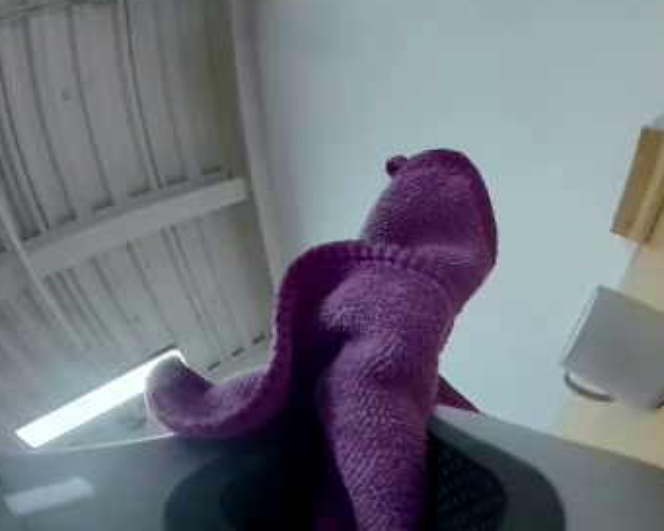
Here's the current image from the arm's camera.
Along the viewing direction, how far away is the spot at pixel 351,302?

8.4 cm.

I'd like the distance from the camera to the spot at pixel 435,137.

80.0 cm.

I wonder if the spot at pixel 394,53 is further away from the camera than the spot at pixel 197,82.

No.

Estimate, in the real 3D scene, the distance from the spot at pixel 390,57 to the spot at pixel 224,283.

193.6 cm.

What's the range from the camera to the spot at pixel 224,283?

225.2 cm.

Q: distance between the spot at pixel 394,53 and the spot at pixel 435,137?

29.7 cm.

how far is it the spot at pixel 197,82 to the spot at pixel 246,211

84.7 cm.

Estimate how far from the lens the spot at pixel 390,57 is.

79.0 cm.

